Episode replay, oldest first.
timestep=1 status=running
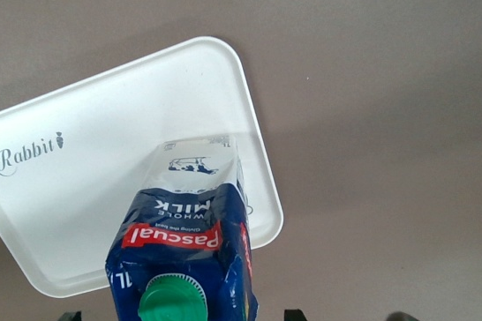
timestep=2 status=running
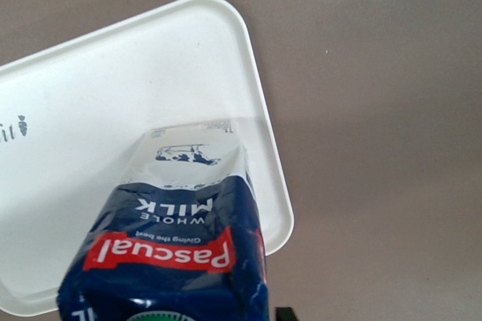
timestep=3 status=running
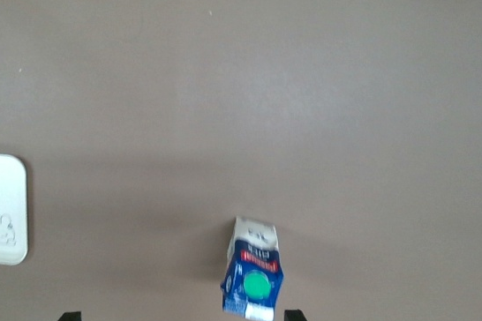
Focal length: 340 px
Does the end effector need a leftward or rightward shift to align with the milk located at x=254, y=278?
right
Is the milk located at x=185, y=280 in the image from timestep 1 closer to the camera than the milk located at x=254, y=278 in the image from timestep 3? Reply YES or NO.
YES
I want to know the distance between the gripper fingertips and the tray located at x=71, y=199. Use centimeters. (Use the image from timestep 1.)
25.1 cm
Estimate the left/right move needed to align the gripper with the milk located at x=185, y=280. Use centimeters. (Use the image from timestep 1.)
0.1 cm to the right
